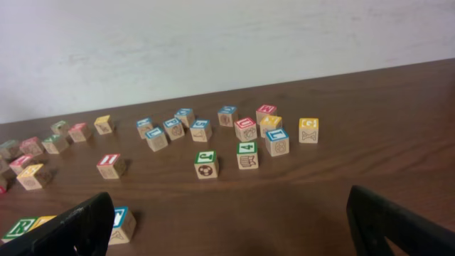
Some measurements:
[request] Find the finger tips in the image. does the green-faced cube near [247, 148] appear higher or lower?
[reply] In the image, the green-faced cube near [247, 148] appears higher than the finger tips.
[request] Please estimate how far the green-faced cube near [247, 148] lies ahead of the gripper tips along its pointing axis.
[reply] About 9.2 in along the axis.
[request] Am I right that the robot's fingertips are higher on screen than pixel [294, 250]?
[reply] Yes.
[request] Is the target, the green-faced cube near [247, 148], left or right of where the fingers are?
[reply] Should be right.
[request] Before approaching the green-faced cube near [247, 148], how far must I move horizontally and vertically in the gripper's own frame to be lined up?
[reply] To center the green-faced cube near [247, 148] on the tool axis, the gripper moves 1.2 in right and 4.1 in down.
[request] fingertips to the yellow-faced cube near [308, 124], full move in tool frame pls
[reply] Move the gripper 5.4 in right, 3.3 in down and 11.0 in forward.
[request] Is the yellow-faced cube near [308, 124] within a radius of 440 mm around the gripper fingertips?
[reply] Yes.
